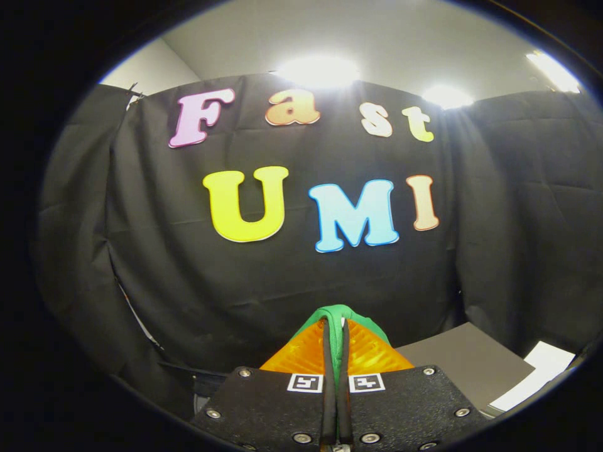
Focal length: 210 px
Q: The spot at pixel (x=235, y=330) and the spot at pixel (x=455, y=216): which of them is farther from the lens?
A: the spot at pixel (x=455, y=216)
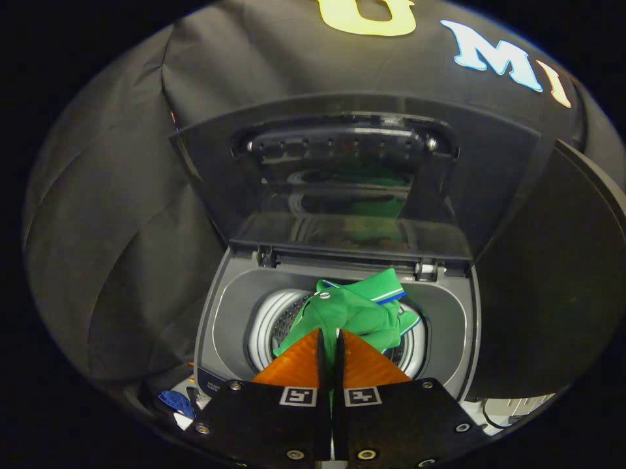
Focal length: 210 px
Q: The washing machine at pixel (x=225, y=307) and the raised lid at pixel (x=343, y=189): which of them is farther from the lens?
A: the washing machine
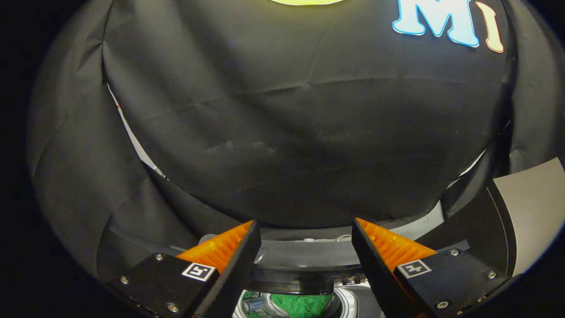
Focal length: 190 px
Q: The spot at pixel (x=303, y=207) and the spot at pixel (x=199, y=52): which of them is farther from the lens?
A: the spot at pixel (x=303, y=207)
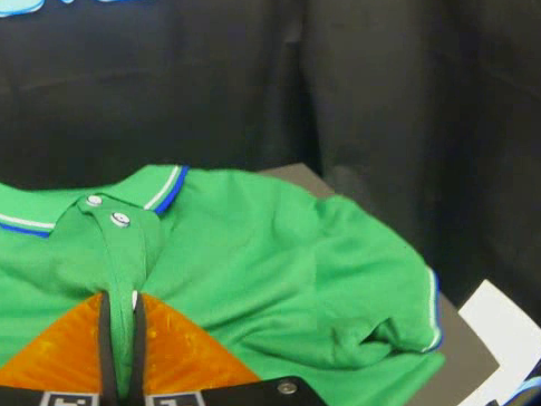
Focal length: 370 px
Q: The spot at pixel (x=46, y=344) and the spot at pixel (x=385, y=50): which of them is farther from the lens?
A: the spot at pixel (x=385, y=50)
